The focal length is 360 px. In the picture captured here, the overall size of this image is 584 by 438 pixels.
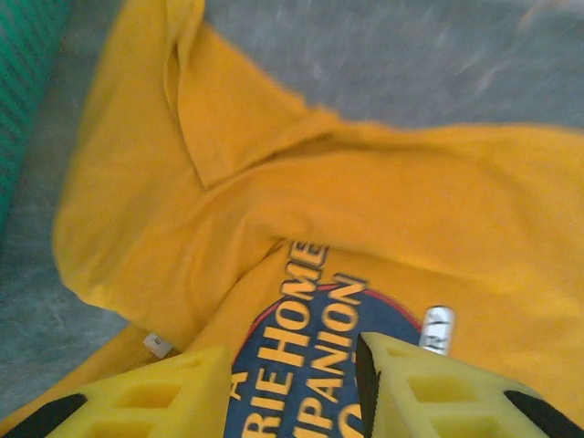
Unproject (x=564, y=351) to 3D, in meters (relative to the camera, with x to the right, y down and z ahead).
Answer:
(0.201, 0.096, 0.259)

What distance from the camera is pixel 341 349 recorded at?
0.792ft

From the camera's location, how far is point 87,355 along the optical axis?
22.6 centimetres

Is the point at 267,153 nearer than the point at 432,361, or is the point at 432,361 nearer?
the point at 432,361

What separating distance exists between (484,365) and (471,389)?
0.228 meters

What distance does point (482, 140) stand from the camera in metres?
0.278

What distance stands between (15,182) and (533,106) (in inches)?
15.36

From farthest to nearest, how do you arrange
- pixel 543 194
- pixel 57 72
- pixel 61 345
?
1. pixel 543 194
2. pixel 57 72
3. pixel 61 345

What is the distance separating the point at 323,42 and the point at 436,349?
0.243m

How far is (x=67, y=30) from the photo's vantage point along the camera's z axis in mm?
259

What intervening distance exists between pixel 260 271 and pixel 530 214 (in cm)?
21.1

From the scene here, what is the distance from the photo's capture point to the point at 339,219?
0.256m

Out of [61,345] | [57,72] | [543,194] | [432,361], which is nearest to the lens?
[432,361]

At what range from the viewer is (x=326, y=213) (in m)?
0.256

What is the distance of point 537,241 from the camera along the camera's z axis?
0.270 metres

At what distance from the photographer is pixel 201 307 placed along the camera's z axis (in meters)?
0.232

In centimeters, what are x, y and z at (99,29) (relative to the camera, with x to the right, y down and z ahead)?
(-13.8, -14.0, 26.1)

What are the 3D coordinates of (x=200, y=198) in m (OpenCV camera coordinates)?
(-0.060, -0.015, 0.245)

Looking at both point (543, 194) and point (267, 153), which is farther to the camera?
point (543, 194)

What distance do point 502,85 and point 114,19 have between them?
30.7cm

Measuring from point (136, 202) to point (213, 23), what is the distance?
0.489 feet

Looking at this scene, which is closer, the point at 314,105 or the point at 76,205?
the point at 76,205

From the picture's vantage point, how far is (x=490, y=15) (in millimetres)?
300
